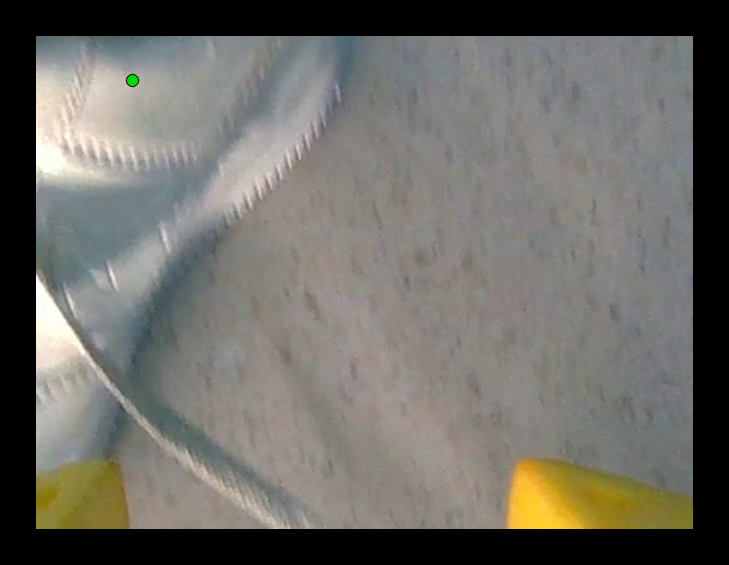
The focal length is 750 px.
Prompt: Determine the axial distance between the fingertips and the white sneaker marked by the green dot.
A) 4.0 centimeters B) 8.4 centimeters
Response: B)

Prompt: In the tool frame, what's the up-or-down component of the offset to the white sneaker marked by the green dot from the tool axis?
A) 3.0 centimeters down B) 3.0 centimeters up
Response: B)

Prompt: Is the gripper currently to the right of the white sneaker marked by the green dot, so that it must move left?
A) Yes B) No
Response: A)

